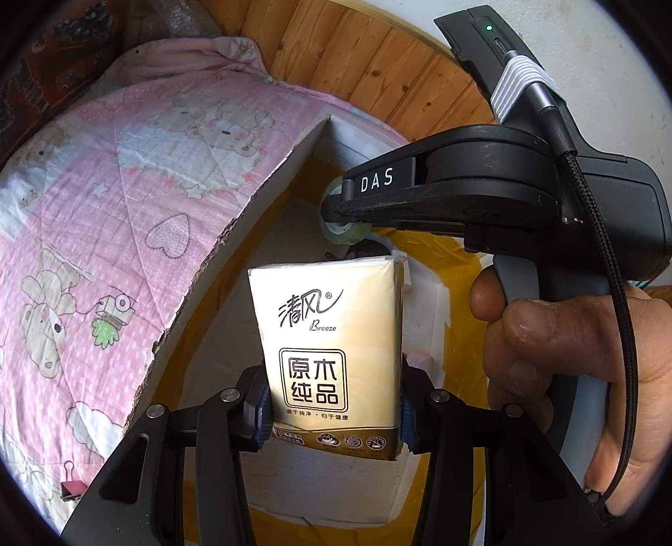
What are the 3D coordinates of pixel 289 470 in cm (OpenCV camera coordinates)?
(-3.6, 16.0, 17.0)

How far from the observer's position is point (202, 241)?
0.740ft

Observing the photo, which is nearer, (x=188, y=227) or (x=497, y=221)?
(x=497, y=221)

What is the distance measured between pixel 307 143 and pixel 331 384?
6.54 inches

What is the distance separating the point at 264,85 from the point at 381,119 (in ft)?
0.83

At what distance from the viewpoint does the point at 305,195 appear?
269mm

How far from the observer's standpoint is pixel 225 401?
73mm

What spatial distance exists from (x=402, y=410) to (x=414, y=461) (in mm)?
200

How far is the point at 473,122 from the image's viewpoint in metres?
0.41

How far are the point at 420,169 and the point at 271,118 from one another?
1.259 ft

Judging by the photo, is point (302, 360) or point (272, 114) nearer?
point (302, 360)

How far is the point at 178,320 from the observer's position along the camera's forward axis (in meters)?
0.09

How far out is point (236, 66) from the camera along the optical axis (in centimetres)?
36.0

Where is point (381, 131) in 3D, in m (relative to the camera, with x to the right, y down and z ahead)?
(0.099, -0.299, 0.460)

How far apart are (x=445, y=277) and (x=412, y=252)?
0.06m

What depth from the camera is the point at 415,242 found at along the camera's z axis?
27.7 centimetres

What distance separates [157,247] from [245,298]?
0.10m

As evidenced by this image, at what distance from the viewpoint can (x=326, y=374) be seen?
7.9 centimetres

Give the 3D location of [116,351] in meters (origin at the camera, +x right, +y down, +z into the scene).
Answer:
(-0.179, 0.060, 0.152)

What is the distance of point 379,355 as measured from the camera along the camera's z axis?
7.5cm

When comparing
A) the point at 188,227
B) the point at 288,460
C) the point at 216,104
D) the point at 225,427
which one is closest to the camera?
the point at 225,427

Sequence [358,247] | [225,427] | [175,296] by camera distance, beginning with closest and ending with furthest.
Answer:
[225,427]
[175,296]
[358,247]
